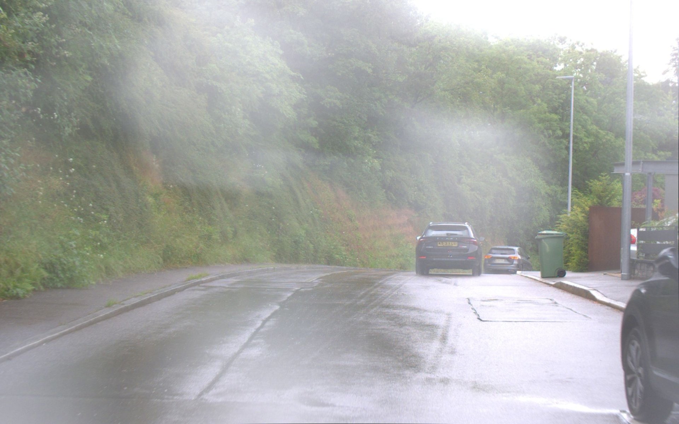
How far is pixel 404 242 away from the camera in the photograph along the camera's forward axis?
216 ft

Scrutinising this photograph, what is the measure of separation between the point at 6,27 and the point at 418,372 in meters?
8.03

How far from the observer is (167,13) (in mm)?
35101

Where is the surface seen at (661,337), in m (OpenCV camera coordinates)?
(2.14, 0.85, 7.98)

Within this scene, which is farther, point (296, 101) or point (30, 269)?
point (296, 101)

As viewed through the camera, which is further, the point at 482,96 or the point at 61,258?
the point at 482,96

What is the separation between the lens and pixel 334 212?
54999mm

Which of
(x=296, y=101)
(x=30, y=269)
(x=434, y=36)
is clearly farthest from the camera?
(x=434, y=36)

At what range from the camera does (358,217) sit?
60.5m

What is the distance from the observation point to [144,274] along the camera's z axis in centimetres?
2406

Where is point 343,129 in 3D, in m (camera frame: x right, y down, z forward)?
(0.30, -3.69, 57.14)

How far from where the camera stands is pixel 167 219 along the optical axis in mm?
28528

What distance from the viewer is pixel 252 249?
126 ft

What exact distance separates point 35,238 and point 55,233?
6.47 ft

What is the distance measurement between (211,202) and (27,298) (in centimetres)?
1866

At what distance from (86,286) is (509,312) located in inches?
261

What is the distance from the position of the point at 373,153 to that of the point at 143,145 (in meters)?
34.6

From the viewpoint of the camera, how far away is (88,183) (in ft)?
78.2

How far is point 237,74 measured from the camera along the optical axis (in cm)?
4104

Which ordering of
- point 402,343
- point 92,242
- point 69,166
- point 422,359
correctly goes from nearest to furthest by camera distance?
point 422,359 < point 402,343 < point 92,242 < point 69,166

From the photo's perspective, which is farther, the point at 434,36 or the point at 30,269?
the point at 434,36

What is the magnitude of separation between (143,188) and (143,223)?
1.31 metres

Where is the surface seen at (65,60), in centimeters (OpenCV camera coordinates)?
(-470, -254, 2099)
